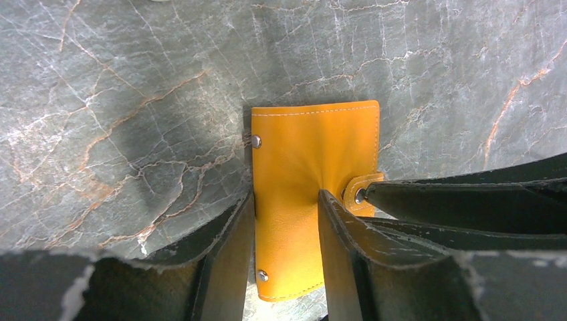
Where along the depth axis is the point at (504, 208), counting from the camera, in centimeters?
12.1 cm
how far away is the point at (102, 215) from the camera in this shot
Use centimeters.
12.1 cm
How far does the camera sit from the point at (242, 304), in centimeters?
10.8 cm
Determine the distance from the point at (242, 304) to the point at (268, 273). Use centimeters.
5.0 cm
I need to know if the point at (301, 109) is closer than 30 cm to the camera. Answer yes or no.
Yes
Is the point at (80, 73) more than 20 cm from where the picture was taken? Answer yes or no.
No
